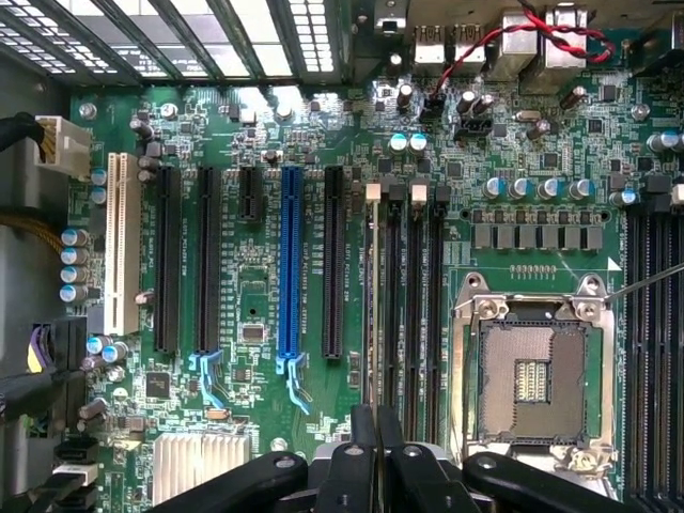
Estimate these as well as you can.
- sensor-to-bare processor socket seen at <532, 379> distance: 20 centimeters.
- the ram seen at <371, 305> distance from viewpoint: 20 centimeters.
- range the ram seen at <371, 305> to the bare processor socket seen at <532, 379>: 9 centimeters.
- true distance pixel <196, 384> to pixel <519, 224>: 18 centimeters.
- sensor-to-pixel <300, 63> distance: 19 centimeters.
